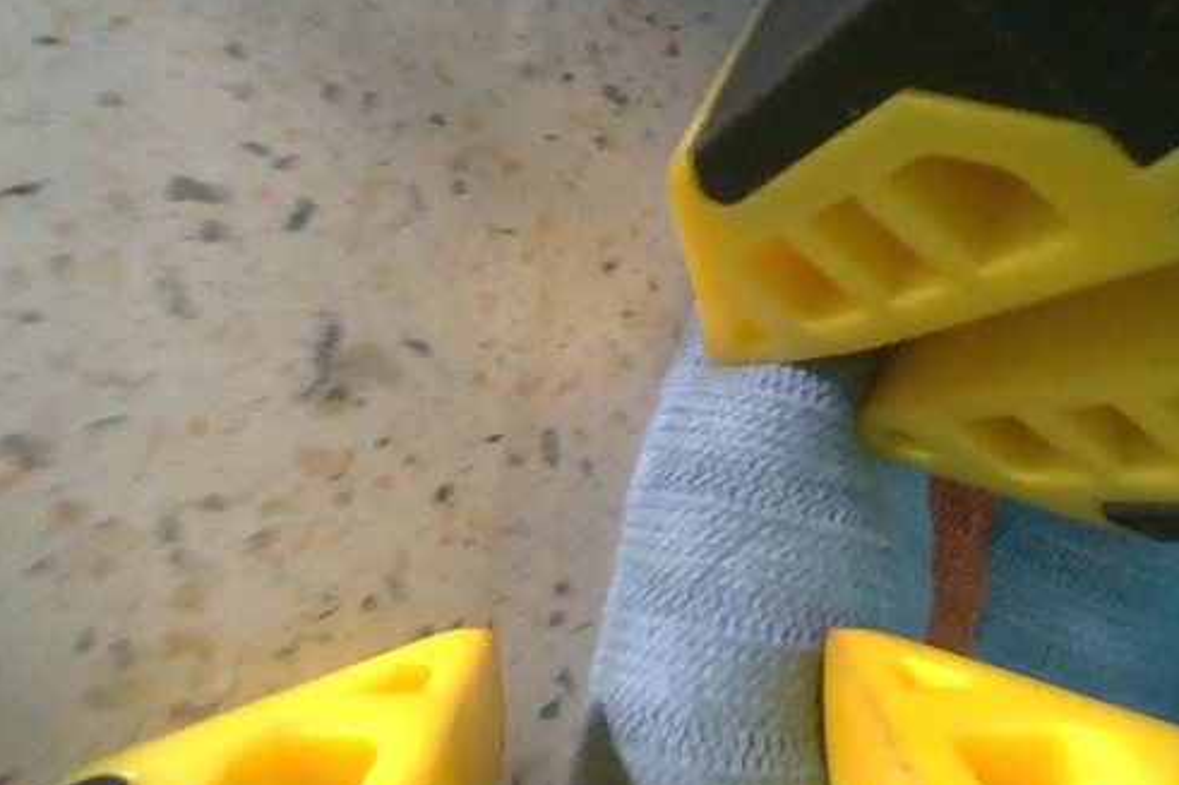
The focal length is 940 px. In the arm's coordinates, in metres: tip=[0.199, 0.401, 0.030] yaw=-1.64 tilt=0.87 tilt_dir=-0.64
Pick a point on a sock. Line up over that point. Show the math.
Sock: pixel (767, 541)
Going straight down, the gripper lands at: (641, 673)
Offset right in the picture ≈ 0.011 m
Offset up in the picture ≈ 0.014 m
Picture right, in the arm's axes = (cos(yaw), sin(yaw)) = (cos(-1.64), sin(-1.64)) = (-0.069, -0.998)
Picture up, in the arm's axes = (-sin(yaw), cos(yaw)) = (0.998, -0.069)
Move = offset right × picture right + offset up × picture up = 0.011 × (-0.069, -0.998) + 0.014 × (0.998, -0.069) = (0.013, -0.012) m
New position = tip + move = (0.199, 0.401) + (0.013, -0.012) = (0.212, 0.389) m
Distance to move = √(0.013² + (-0.012)²) = 0.018 m
Lined up already (within 0.02 m)? 0.018 < 0.02, so yes
